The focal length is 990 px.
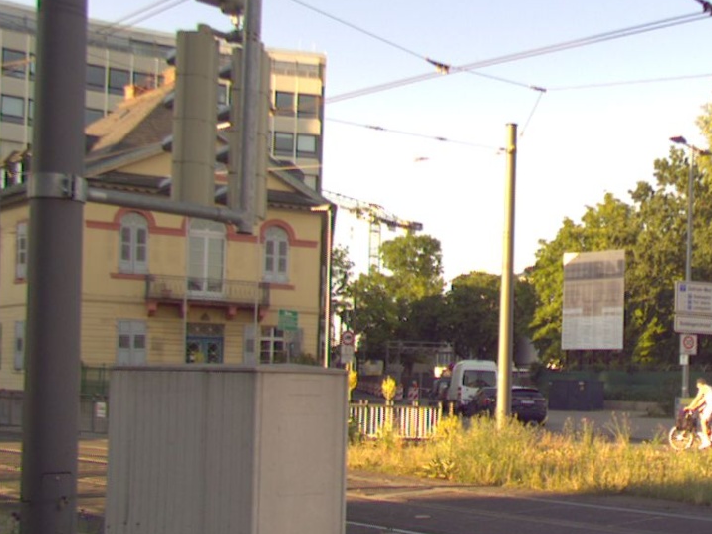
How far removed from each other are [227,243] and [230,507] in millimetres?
32749

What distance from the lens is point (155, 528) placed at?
10.0m

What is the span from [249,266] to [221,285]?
136 centimetres

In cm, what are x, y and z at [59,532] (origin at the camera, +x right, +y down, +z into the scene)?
(-264, 237, 963)

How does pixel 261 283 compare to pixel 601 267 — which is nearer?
pixel 261 283

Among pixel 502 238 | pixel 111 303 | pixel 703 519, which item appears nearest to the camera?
pixel 703 519

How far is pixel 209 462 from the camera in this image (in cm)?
1808

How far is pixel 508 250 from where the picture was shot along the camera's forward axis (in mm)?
19496

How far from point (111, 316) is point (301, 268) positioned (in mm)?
7882

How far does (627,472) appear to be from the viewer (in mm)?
14943

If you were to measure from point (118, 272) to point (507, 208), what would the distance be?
2590 cm

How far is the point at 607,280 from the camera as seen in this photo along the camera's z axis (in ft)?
198

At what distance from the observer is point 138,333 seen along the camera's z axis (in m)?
42.4

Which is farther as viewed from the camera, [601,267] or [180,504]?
[601,267]

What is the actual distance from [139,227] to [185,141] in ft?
135

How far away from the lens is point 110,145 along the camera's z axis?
46.4 metres

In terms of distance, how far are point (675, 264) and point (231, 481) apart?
53.2m

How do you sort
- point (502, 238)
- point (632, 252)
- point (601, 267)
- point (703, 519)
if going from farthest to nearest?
point (632, 252), point (601, 267), point (502, 238), point (703, 519)

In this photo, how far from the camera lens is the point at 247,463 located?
17.6 meters

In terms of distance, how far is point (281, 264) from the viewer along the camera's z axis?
146ft

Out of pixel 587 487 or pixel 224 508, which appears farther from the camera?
pixel 587 487

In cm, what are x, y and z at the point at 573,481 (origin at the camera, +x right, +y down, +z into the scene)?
(305, 294, 1364)

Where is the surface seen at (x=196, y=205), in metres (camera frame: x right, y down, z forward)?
(-0.89, -0.33, 6.18)
